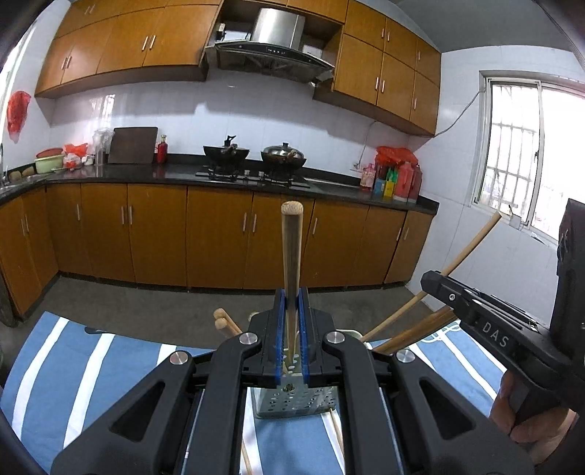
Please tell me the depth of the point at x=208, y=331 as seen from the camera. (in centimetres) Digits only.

112.9

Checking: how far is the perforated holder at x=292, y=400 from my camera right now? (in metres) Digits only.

0.237

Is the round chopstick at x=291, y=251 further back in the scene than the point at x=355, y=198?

no

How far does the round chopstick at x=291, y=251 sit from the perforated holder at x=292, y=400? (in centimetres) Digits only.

25.1

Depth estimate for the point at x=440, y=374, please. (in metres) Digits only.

0.348

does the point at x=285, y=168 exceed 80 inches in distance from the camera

no

